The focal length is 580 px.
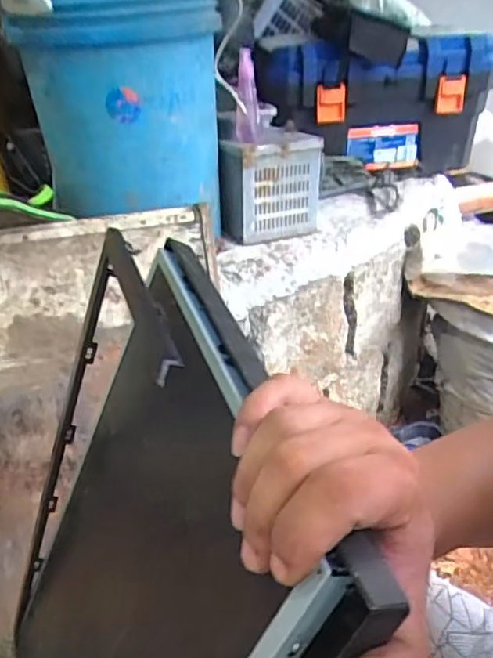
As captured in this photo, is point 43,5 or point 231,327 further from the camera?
point 43,5

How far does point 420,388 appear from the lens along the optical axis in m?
1.528

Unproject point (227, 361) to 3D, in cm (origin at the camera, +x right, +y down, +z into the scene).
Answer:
(-1.0, 1.7, 29.9)

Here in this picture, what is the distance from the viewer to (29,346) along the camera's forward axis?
31.80 inches

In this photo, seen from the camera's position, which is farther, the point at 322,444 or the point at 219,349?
the point at 219,349

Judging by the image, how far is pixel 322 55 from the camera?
109.5 centimetres

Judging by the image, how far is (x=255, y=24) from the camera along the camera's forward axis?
4.445 feet

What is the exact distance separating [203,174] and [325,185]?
1.212 feet

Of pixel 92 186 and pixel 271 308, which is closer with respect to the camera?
pixel 92 186

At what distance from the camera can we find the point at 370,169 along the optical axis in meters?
1.222

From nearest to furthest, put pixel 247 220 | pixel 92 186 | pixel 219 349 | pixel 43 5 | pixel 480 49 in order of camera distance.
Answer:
1. pixel 219 349
2. pixel 43 5
3. pixel 92 186
4. pixel 247 220
5. pixel 480 49

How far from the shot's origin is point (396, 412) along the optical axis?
1436mm

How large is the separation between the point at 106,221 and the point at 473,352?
2.595ft

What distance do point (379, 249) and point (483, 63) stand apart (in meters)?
0.416

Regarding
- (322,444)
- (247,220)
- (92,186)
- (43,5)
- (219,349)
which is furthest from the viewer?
(247,220)

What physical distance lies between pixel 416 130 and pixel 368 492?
114.2cm

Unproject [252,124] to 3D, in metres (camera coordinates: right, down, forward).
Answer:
(0.010, -0.323, 0.950)

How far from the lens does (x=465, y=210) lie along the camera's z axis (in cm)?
171.9

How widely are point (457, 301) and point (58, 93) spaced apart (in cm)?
82.5

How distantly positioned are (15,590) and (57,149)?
62.6 centimetres

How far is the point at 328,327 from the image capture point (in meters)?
1.076

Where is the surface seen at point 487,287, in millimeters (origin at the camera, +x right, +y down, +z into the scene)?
(488, -84, 1180)

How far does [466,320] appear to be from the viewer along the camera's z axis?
119.4 cm
